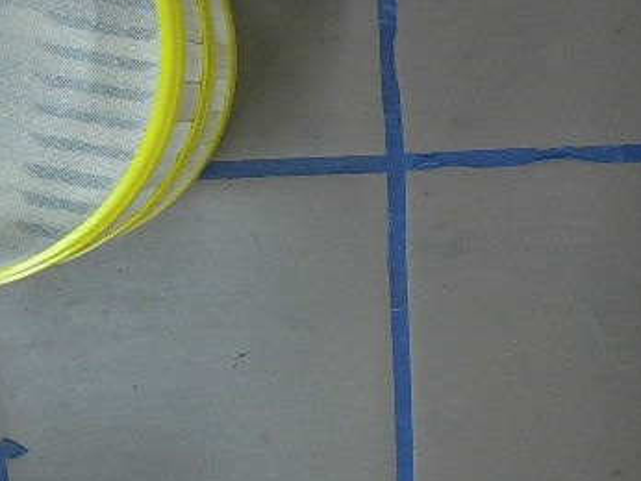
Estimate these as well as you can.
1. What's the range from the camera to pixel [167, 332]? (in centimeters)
About 50.9 centimeters
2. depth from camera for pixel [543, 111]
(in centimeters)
About 46.4 centimeters
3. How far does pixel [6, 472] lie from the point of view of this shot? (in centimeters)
About 53.6 centimeters
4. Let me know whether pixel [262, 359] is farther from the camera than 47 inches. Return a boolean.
False
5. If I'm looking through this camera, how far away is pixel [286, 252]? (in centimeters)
About 49.3 centimeters
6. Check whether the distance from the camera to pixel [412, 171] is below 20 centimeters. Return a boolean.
False
